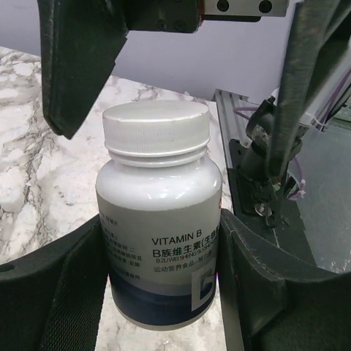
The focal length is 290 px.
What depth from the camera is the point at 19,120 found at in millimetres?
484

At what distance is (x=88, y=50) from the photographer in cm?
12.2

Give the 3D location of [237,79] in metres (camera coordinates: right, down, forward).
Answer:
(0.157, -0.244, 0.729)

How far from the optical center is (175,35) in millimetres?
659

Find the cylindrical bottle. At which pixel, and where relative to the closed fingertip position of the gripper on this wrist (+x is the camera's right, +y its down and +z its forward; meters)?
[159,220], offset (0.001, -0.005, -0.053)

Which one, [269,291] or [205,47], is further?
[205,47]

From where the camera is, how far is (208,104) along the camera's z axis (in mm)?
699

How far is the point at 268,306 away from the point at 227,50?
27.76 inches

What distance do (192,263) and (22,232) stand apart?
0.309m

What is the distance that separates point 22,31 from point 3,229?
1.708 ft

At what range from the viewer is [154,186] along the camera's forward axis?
0.312 feet

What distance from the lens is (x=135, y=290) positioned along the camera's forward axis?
0.108 m

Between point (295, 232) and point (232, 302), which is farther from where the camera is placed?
point (295, 232)

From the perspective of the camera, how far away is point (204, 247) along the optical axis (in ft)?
0.351

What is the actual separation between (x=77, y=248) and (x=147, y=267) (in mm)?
26

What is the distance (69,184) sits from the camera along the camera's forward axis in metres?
0.416

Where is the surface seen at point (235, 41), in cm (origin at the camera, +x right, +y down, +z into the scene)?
(14.0, -31.2, 66.6)

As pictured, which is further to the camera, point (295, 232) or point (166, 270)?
point (295, 232)
